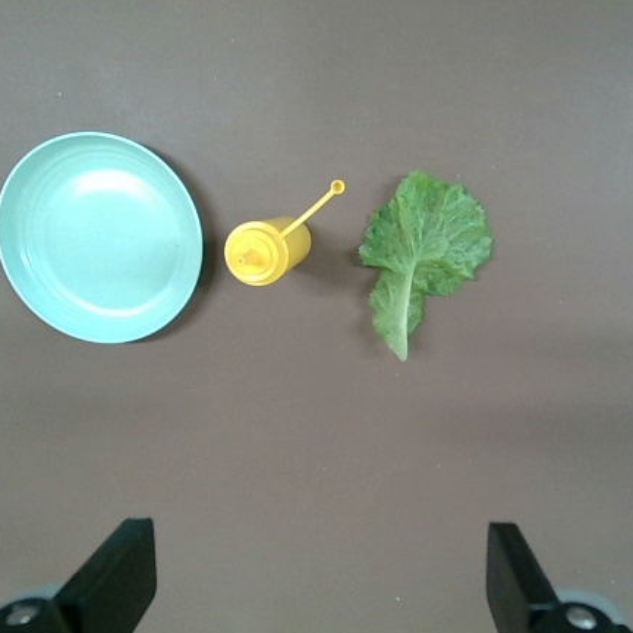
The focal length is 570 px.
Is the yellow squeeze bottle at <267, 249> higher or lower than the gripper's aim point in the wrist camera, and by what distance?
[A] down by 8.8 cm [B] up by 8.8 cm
B

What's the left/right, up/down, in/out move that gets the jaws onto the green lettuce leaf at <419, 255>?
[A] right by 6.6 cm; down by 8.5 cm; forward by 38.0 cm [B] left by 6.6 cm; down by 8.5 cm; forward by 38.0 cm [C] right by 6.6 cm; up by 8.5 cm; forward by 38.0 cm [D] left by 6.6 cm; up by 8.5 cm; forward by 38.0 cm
C

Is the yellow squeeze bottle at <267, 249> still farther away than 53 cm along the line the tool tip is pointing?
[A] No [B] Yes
A

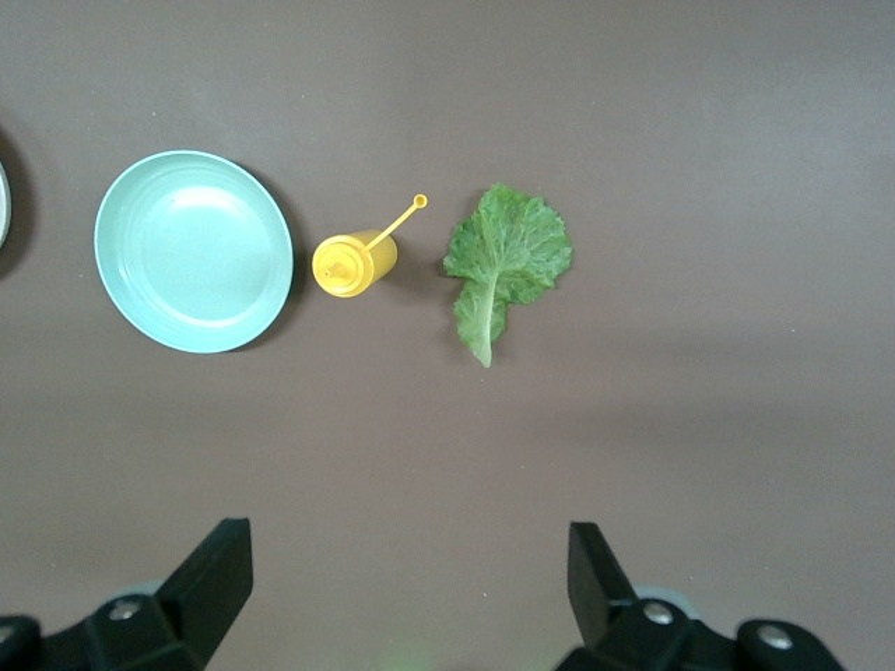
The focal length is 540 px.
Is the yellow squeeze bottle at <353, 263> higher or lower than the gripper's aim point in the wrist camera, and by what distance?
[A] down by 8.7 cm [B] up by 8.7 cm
B

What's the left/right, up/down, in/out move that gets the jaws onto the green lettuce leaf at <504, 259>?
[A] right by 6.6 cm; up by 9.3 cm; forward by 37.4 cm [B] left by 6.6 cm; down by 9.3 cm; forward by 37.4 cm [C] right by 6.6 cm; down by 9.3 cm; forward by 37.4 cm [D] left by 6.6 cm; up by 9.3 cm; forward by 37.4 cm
A

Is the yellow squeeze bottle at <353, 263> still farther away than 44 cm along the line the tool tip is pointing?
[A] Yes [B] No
B

